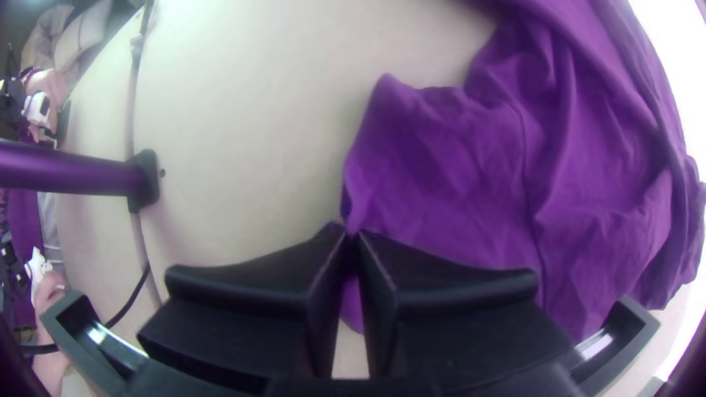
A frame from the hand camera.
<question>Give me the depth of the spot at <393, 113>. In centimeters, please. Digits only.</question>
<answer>11.1</answer>
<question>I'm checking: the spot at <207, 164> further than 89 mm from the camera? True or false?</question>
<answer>true</answer>
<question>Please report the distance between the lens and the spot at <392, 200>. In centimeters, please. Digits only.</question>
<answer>11.4</answer>
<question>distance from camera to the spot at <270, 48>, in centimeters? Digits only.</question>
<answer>15.4</answer>
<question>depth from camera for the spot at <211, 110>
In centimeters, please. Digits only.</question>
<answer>15.5</answer>
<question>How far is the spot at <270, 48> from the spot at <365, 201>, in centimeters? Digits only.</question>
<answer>12.4</answer>
